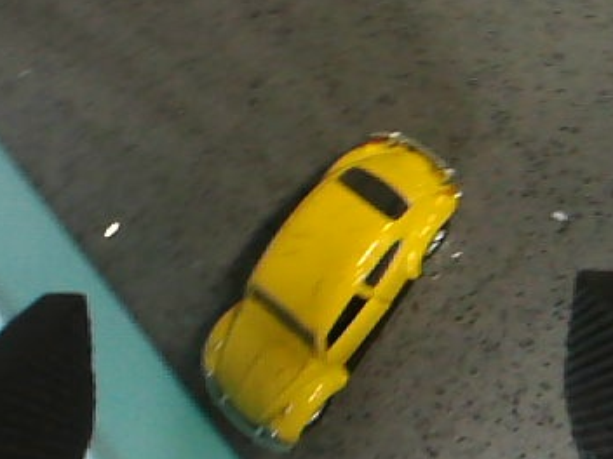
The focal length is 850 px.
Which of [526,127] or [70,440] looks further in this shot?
[526,127]

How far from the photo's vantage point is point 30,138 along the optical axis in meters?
0.383

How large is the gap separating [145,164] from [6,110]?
0.260 feet

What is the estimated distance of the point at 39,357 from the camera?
0.315 ft

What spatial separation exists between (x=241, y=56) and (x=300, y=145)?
4.9 cm

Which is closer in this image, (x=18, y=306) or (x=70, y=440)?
(x=70, y=440)

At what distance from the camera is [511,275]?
0.301 meters

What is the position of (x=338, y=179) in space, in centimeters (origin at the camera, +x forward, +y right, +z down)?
(29.4, 1.1, -1.7)

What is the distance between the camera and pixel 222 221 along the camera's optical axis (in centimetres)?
34.4

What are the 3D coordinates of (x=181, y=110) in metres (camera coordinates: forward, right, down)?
(0.359, -0.052, -0.050)

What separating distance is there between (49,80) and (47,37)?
22mm

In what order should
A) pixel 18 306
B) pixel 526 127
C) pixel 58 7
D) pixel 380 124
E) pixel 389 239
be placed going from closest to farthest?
pixel 18 306, pixel 389 239, pixel 526 127, pixel 380 124, pixel 58 7

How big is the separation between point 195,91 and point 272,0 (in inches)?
1.97

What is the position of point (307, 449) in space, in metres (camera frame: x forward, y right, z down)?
(0.316, 0.001, 0.077)

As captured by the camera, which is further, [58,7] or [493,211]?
[58,7]

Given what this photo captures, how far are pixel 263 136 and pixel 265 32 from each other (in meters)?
0.046

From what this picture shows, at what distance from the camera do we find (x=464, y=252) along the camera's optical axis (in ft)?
1.011

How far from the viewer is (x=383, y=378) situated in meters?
0.311

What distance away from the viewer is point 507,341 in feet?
0.975

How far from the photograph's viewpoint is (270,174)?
13.38 inches

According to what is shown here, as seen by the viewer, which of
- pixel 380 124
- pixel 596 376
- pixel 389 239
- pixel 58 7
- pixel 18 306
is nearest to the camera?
pixel 596 376

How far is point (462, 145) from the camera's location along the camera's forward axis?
0.314 meters

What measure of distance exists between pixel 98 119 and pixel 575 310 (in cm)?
29.7
